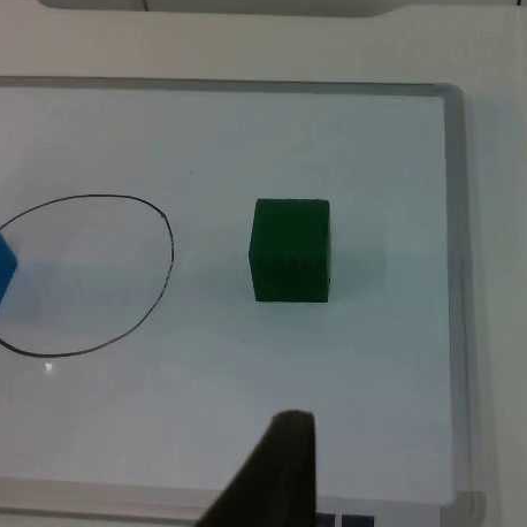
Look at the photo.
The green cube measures 2 inches across.
